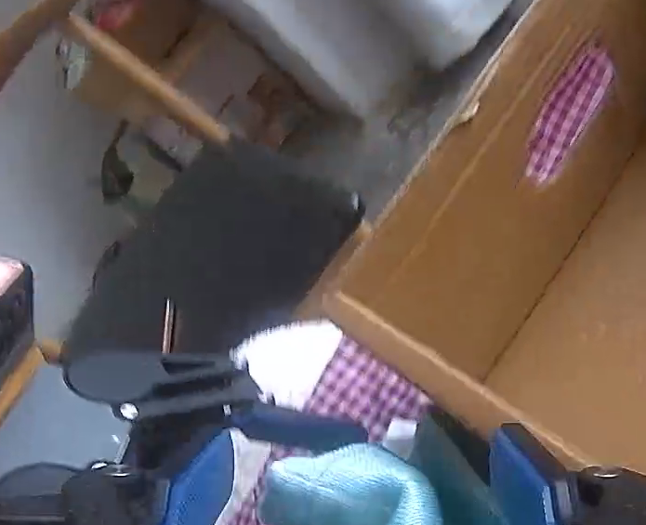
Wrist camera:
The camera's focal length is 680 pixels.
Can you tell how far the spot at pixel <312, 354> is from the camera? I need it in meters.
approx. 0.507 meters
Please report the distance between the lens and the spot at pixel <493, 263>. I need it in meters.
approx. 0.328 meters
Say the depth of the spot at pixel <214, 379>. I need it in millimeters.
approx. 336 millimeters
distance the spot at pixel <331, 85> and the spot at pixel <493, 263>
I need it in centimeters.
approx. 105.5 centimeters
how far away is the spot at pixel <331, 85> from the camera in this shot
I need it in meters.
approx. 1.322 meters
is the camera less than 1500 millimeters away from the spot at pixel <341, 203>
yes
